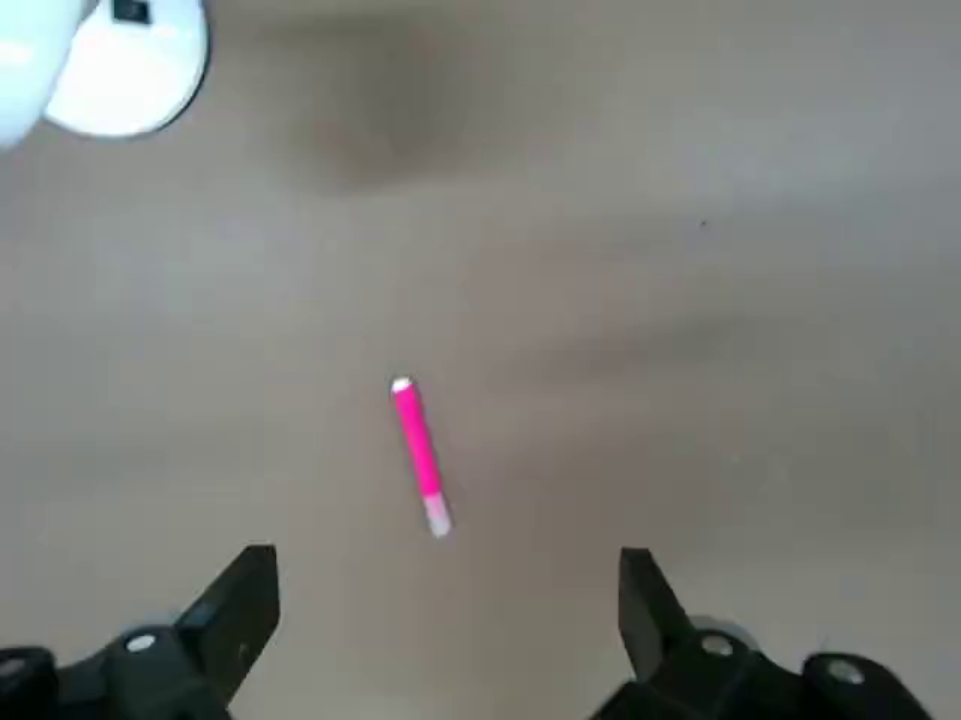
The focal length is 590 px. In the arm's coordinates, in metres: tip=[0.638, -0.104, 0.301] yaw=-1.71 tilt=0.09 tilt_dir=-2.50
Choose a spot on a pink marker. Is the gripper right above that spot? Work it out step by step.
Pink marker: pixel (406, 393)
Spot straight below the gripper: (455, 360)
Offset right in the picture: about -0.038 m
Offset up in the picture: about -0.025 m
Picture right, in the arm's axes = (cos(yaw), sin(yaw)) = (cos(-1.71), sin(-1.71)) = (-0.139, -0.990)
Picture up, in the arm's axes = (-sin(yaw), cos(yaw)) = (0.990, -0.139)
Move = offset right * picture right + offset up * picture up = -0.038 * (-0.139, -0.990) + (-0.025) * (0.990, -0.139) = (-0.019, 0.041) m
Goal = tip + move = (0.638, -0.104) + (-0.019, 0.041) = (0.619, -0.063) m
Length of the move = sqrt((-0.019)^2 + 0.041^2) = 0.045 m
Lined up (within 0.02 m)? 0.045 >= 0.02, so no
